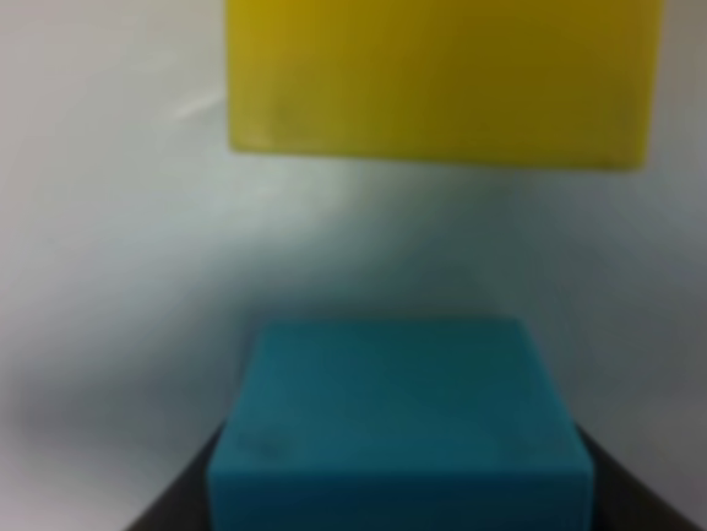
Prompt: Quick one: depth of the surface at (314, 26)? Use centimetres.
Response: 11.0cm

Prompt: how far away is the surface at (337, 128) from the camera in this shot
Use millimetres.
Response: 113mm

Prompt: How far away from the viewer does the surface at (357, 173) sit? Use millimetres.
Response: 128mm

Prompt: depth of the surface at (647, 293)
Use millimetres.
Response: 131mm

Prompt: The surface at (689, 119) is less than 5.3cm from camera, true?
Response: No

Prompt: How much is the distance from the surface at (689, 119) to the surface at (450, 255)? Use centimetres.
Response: 4.5cm

